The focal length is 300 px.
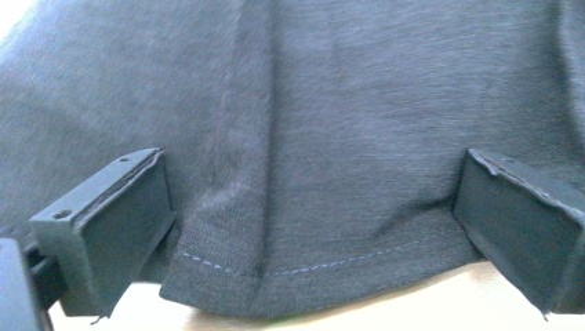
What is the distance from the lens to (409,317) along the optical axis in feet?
0.291

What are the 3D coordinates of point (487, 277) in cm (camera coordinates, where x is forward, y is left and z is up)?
(8.7, -5.7, -3.3)

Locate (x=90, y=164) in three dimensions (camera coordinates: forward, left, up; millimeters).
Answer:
(105, 72, 0)

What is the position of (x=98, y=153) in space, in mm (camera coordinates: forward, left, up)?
(106, 69, 4)

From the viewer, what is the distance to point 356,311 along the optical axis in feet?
0.281

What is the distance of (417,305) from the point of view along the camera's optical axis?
8.5cm

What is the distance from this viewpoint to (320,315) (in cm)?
8.7

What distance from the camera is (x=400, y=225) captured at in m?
0.093

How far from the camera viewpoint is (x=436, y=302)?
0.283 ft

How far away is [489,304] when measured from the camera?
0.093m

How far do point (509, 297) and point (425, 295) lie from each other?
24 millimetres

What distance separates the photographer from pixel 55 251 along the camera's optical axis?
6.2 centimetres

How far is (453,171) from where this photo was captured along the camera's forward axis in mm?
95
